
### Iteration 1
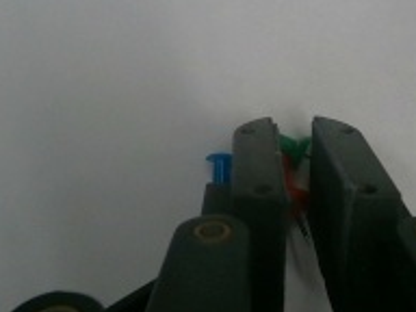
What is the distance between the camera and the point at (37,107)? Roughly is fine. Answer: 123mm
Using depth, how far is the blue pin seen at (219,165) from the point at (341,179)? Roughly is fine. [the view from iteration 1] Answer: 38mm
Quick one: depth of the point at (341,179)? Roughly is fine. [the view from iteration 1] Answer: 77mm

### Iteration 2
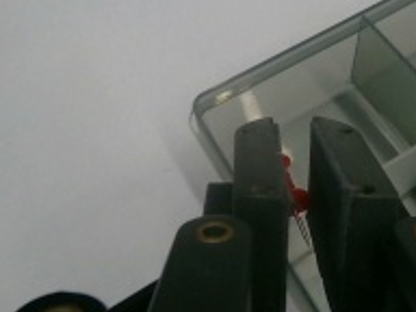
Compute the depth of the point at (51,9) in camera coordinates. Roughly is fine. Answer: 226mm

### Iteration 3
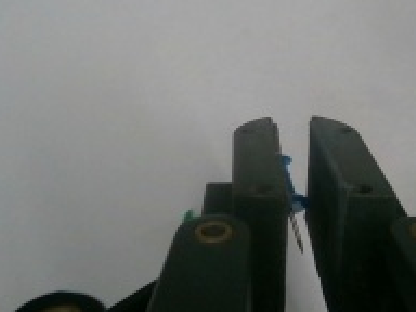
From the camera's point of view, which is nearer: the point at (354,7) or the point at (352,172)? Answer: the point at (352,172)

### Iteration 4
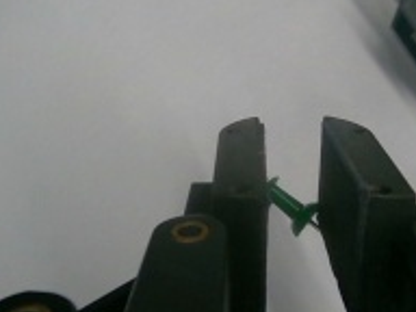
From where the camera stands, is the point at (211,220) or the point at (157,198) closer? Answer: the point at (211,220)
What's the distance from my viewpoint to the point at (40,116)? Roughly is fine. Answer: 172mm
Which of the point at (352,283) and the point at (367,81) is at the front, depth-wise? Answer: the point at (352,283)
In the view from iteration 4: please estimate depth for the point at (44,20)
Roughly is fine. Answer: 188mm
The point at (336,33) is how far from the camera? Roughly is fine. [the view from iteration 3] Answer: 161mm
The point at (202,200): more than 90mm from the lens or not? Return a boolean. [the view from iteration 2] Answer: true
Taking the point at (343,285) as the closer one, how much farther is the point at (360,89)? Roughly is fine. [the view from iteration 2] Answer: 100mm
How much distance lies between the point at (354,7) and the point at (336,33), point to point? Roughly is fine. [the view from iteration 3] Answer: 13mm
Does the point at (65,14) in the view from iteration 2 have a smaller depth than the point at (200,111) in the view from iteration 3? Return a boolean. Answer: false
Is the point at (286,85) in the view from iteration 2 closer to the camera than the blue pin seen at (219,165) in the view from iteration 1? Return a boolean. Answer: false
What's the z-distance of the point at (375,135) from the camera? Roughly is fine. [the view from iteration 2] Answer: 171mm
